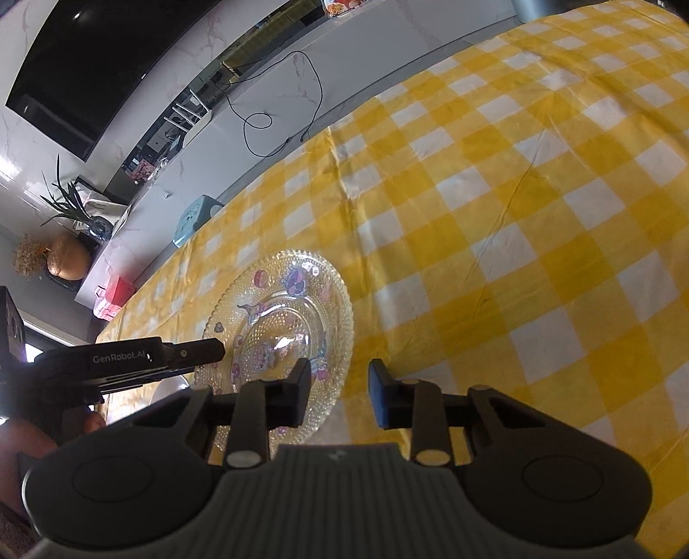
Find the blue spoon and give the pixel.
Not in frame
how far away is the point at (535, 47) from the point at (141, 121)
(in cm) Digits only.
168.6
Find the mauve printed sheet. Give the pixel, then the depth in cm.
No mauve printed sheet in view
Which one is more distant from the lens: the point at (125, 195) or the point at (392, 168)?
point at (125, 195)
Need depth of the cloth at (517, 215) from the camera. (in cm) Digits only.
15.6
